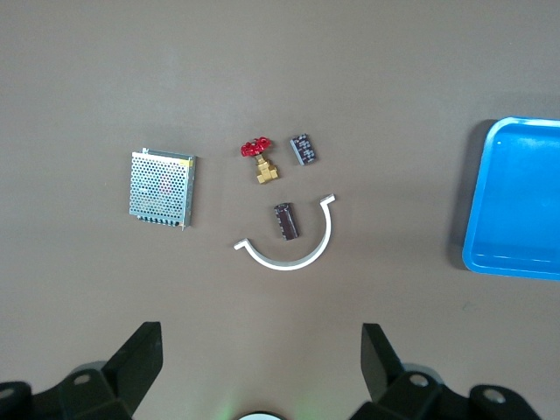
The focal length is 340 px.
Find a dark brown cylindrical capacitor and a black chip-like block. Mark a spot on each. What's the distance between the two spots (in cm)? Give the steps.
Dark brown cylindrical capacitor: pixel (286, 219), depth: about 59.4 cm
Black chip-like block: pixel (303, 148), depth: about 56.4 cm
Gap in the image plane: about 12.1 cm
Depth gap = 59.4 - 56.4 = 3.0 cm
Straight-line distance = sqrt(gap in the image plane^2 + depth gap^2) = sqrt(12.1^2 + 3.0^2) = 12.5 cm
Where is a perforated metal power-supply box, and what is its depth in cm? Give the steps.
Location: (161, 187)
Edges: (158, 223), (164, 152)
Size in pixels = sqrt((164 - 158)^2 + (223 - 152)^2) = 71 px
Physical size: about 12.6 cm
Distance from the camera = focal length * physical size / size in pixels = 340 * 12.6 / 71 = 60.3 cm
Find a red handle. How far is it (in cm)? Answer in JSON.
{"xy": [255, 147], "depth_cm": 55.6}
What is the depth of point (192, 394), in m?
0.706
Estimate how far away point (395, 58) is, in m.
0.552
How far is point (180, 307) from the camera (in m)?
0.666
